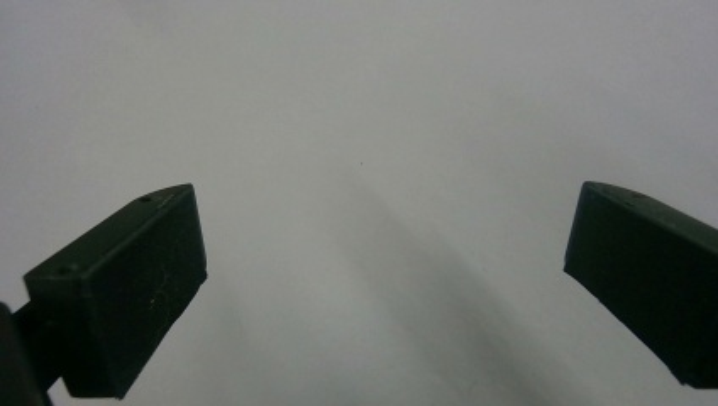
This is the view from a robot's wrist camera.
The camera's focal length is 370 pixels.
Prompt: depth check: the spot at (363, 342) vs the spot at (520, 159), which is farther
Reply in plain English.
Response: The spot at (520, 159) is more distant.

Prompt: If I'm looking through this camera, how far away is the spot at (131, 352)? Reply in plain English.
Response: 6.4 centimetres, roughly.

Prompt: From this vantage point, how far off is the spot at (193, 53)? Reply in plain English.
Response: About 22.5 centimetres from the camera.

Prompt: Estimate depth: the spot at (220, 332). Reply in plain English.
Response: The spot at (220, 332) sits about 15.0 centimetres away.

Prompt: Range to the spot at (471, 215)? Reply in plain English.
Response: The camera is 15.6 centimetres from the spot at (471, 215).

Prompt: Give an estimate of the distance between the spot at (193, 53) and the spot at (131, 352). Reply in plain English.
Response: Around 20.9 centimetres, point to point.

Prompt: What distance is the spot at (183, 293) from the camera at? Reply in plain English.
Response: About 8.0 centimetres.

